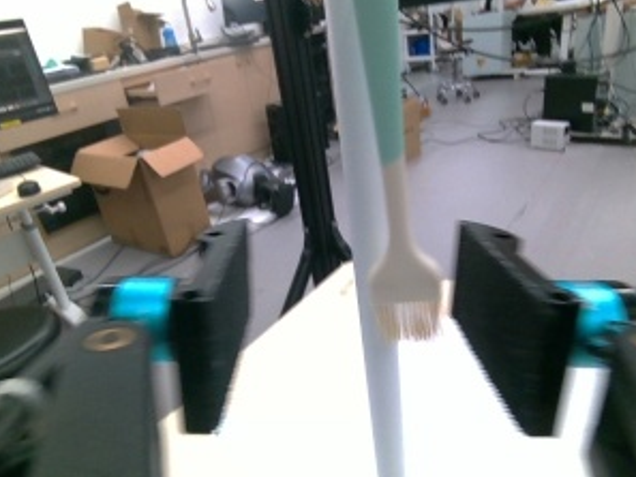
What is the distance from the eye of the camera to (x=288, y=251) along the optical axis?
2127 millimetres

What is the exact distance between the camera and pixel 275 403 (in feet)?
1.595

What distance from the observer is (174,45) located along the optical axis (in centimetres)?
294.0

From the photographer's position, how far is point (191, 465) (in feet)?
1.417

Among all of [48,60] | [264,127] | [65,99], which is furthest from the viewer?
[264,127]

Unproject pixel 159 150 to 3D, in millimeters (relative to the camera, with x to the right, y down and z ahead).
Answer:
(-703, -390, 2044)

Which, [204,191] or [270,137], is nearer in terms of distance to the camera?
[204,191]

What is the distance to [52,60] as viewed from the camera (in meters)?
2.578

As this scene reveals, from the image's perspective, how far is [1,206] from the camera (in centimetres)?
125.1

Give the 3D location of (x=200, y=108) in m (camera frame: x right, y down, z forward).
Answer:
(-0.695, -0.770, 2.720)

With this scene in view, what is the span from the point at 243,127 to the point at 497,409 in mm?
2802

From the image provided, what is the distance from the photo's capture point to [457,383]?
478 mm

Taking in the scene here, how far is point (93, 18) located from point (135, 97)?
721mm

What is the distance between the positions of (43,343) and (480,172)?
237.9 cm

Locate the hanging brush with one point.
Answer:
(403, 289)

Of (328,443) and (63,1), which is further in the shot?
(63,1)

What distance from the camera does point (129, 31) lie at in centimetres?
279.7

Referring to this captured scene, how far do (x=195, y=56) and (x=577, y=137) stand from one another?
237.2 cm
